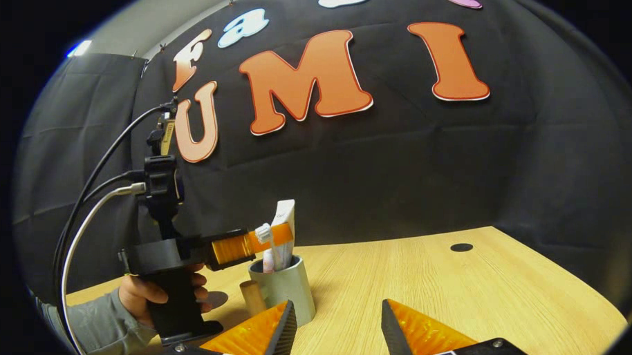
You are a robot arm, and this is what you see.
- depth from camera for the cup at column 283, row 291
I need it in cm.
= 22.3
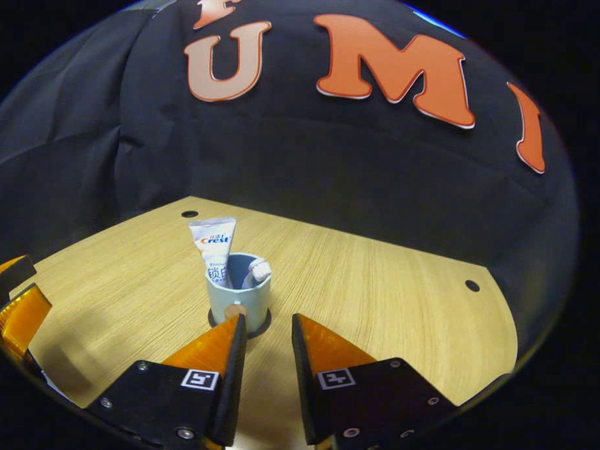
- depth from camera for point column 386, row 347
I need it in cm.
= 24.3
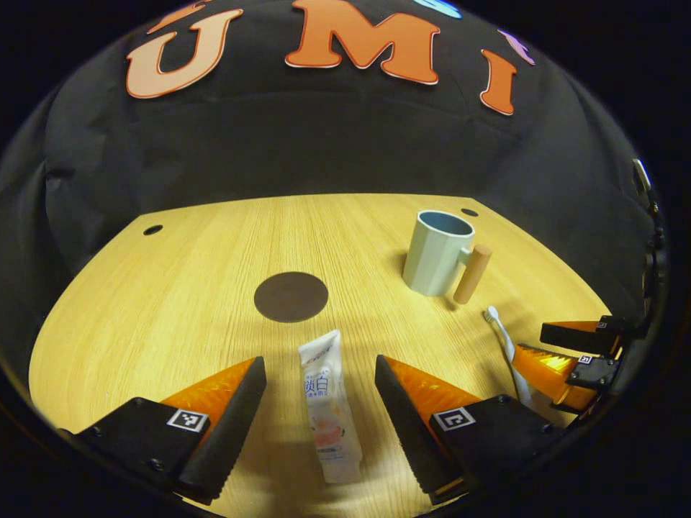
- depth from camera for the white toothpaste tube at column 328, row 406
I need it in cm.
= 13.2
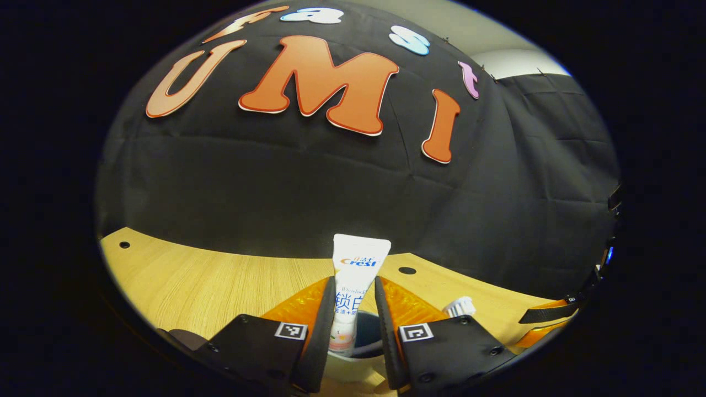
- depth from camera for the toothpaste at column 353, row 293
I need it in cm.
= 11.9
